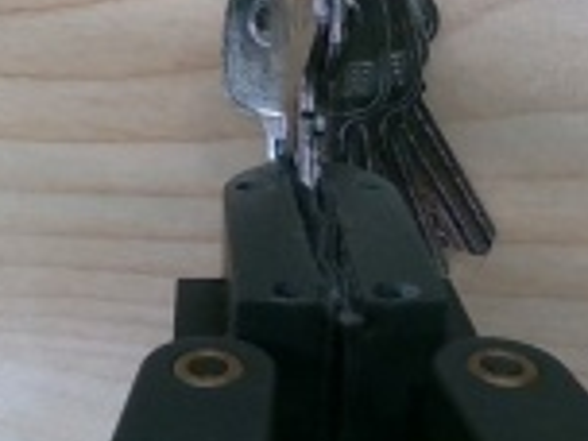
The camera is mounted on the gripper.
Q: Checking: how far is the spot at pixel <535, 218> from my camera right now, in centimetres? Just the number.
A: 13.1
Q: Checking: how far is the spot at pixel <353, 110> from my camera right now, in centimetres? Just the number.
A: 10.4
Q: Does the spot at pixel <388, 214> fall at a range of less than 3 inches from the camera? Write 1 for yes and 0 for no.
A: 0
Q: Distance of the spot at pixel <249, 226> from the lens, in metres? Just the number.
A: 0.091
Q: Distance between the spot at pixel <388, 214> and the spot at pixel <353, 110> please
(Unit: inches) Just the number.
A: 0.7
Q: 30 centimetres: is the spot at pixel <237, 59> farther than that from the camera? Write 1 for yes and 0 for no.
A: 0
